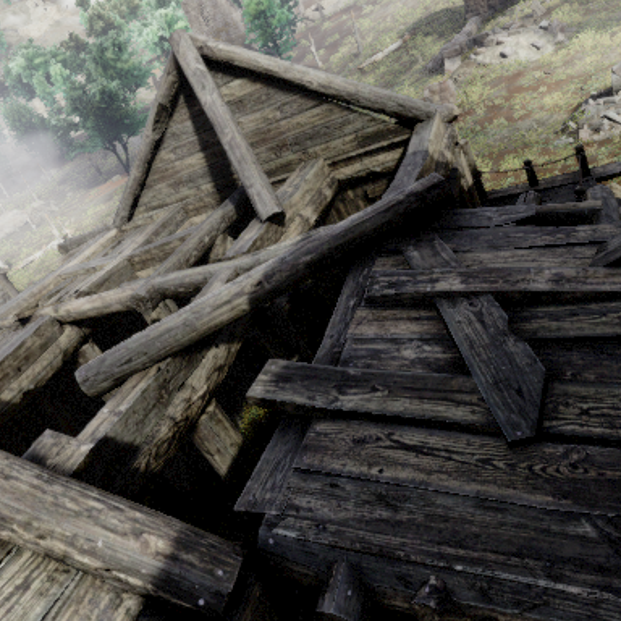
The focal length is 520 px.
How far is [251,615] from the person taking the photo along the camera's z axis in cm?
293

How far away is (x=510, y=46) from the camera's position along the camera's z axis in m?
25.2

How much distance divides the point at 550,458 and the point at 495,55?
88.5 ft

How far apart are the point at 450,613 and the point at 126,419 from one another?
378 centimetres

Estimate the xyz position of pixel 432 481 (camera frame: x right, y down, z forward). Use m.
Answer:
(0.78, 1.09, 3.30)

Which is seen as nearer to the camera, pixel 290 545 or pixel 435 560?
pixel 435 560

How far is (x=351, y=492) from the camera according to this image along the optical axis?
11.1 feet

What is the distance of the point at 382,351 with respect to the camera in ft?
14.7

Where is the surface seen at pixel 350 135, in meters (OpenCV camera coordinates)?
(0.81, -3.57, 10.59)

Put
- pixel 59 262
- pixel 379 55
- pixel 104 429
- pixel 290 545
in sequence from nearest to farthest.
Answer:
pixel 290 545 < pixel 104 429 < pixel 59 262 < pixel 379 55

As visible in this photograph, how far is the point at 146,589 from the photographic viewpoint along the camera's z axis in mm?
2910

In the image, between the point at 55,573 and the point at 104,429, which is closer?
the point at 55,573

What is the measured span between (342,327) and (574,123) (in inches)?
702

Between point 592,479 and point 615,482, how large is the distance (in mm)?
116

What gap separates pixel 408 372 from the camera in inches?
160

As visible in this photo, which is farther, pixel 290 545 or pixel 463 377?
pixel 463 377

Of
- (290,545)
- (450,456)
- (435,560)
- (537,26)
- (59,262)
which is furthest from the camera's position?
(537,26)

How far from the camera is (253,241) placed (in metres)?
8.21

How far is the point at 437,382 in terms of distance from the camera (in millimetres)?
3918

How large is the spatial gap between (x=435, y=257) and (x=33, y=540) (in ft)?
14.0

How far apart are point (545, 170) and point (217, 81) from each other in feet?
38.5

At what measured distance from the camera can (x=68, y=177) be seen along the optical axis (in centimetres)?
7388

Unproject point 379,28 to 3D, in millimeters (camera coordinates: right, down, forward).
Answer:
(6906, -28243, 52238)
